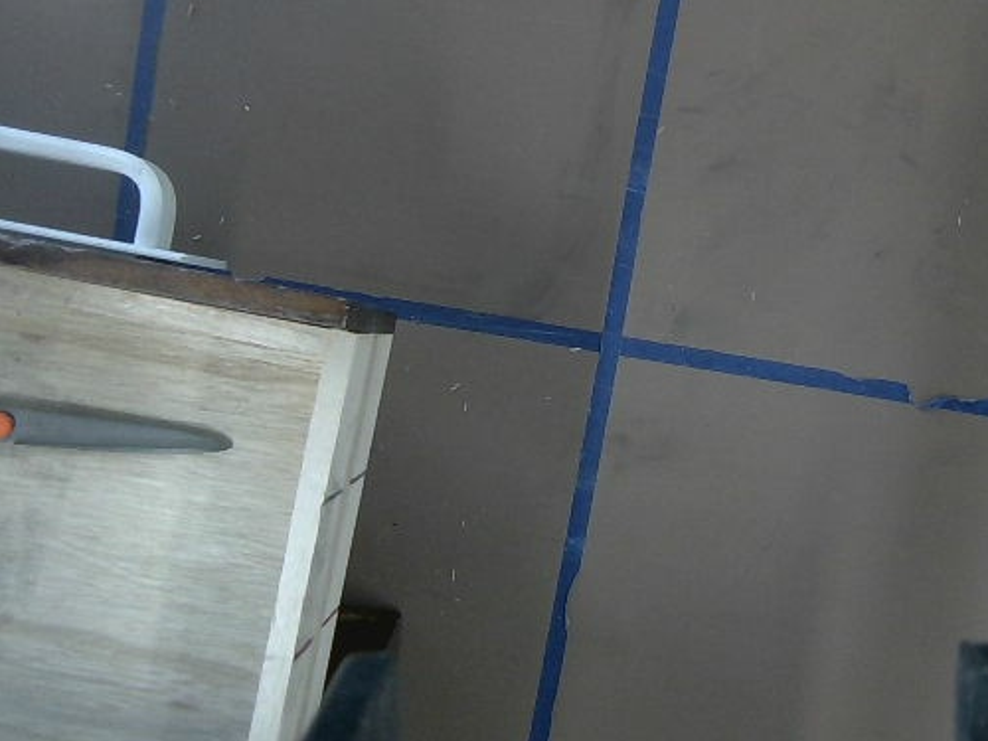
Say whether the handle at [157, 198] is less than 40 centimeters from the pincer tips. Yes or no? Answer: Yes.
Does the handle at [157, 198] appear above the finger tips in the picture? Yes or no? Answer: Yes.
